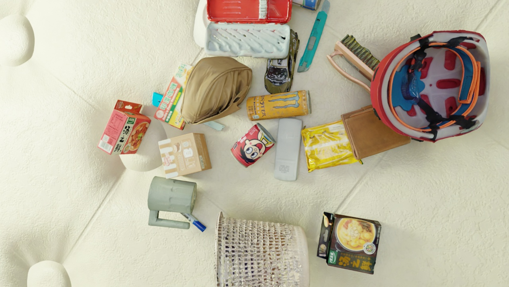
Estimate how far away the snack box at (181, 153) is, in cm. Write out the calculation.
Edge pixels: (161, 160), (207, 149)
Actual size across the view ~ 11.6 cm
Apparent size = sqrt((207 - 161)**2 + (160 - 149)**2) = 47 px
Focal length ~ 360 px
Distance from the camera = focal length * actual size / apparent size = 360 * 11.6 / 47 = 88.9 cm
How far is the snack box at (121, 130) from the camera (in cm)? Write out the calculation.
Edge pixels: (137, 103), (114, 154)
Actual size across the view ~ 14.0 cm
Apparent size = sqrt((137 - 114)**2 + (154 - 103)**2) = 56 px
Distance from the camera = focal length * actual size / apparent size = 360 * 14.0 / 56 = 90.0 cm
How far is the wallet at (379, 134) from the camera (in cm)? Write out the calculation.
Edge pixels: (354, 156), (409, 137)
Actual size across the view ~ 12.9 cm
Apparent size = sqrt((409 - 354)**2 + (156 - 137)**2) = 58 px
Distance from the camera = focal length * actual size / apparent size = 360 * 12.9 / 58 = 80.1 cm
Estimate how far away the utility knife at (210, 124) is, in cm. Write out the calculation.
Edge pixels: (152, 98), (224, 126)
Actual size across the view ~ 19.7 cm
Apparent size = sqrt((224 - 152)**2 + (126 - 98)**2) = 77 px
Distance from the camera = focal length * actual size / apparent size = 360 * 19.7 / 77 = 92.1 cm
